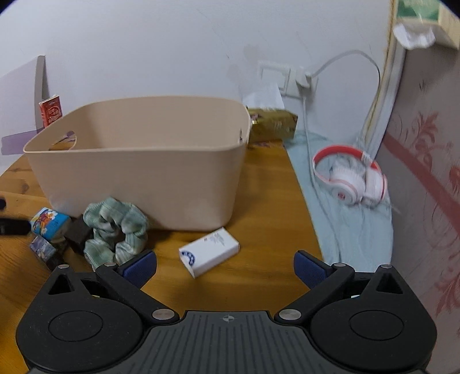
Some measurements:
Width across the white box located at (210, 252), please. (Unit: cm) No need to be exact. 3 cm or so.
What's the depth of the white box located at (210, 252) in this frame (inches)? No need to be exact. It's roughly 9 in from the lens.
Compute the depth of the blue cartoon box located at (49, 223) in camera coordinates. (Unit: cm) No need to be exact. It's roughly 21 cm from the lens.
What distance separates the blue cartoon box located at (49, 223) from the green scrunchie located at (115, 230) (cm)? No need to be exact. About 12 cm.
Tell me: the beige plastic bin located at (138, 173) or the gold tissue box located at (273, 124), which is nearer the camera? The beige plastic bin is the nearer one.
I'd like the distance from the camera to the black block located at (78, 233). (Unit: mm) Its depth is about 195 mm.
